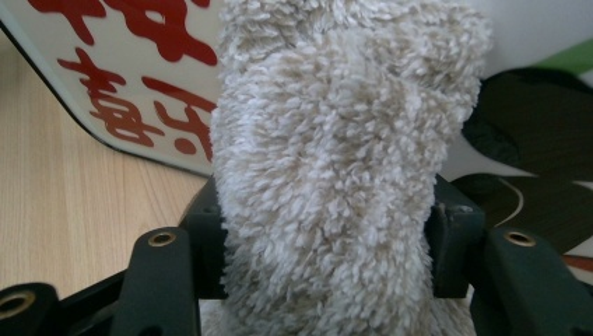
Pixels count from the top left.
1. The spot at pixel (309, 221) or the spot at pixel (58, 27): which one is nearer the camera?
The spot at pixel (309, 221)
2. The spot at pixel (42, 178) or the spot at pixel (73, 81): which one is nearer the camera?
The spot at pixel (73, 81)
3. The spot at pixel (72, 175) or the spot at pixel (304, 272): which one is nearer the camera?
The spot at pixel (304, 272)
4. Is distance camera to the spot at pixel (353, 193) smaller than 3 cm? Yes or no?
No
